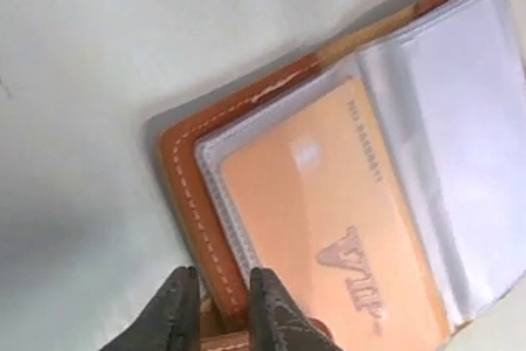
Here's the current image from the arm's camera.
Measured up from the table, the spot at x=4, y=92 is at 0.0cm.
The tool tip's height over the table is 2.3cm.
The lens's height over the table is 14.2cm.
